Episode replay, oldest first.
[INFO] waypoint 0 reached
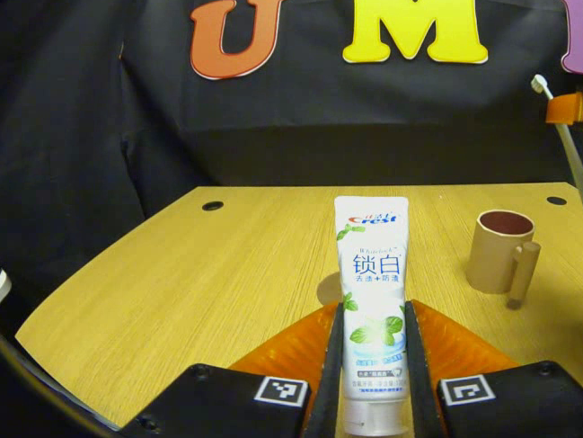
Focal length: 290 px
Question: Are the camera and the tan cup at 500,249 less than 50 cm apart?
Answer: Yes

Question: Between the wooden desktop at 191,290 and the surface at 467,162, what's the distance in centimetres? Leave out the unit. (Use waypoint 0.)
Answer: 64.5

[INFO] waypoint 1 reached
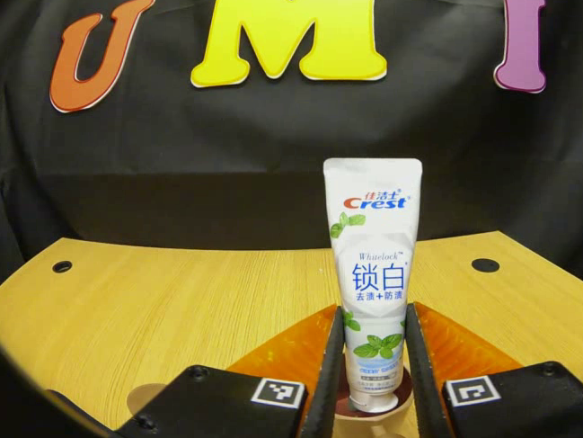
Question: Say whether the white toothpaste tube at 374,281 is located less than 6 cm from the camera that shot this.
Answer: No

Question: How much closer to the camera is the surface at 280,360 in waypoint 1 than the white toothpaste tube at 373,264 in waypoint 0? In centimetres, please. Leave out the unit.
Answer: 3.0

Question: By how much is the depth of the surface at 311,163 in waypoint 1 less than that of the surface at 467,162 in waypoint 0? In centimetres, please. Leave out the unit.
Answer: 10.5

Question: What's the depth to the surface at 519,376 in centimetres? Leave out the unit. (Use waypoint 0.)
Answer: 5.3

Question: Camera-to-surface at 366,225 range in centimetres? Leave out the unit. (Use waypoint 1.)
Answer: 9.8

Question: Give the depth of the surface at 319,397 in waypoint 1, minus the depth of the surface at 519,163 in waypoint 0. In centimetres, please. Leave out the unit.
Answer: -45.9

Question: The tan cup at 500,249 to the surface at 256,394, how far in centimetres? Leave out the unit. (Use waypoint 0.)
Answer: 29.8

